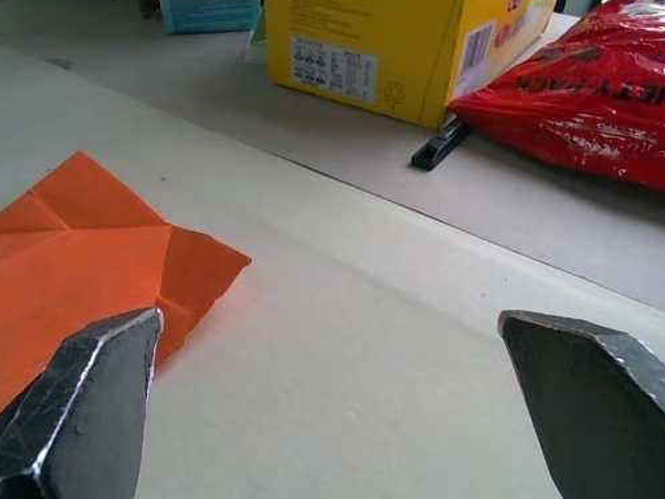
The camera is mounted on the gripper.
Along the viewing direction, how far away is the spot at pixel (648, 324)?
1) 34.1 centimeters
2) 21.4 centimeters
3) 13.5 centimeters
2)
What's the distance to the spot at pixel (513, 315) from the camera position?
1) 16.2 centimeters
2) 6.7 centimeters
3) 10.4 centimeters
3)
The spot at pixel (253, 241) closer than 10 centimeters to the lens?
1) No
2) Yes
1)
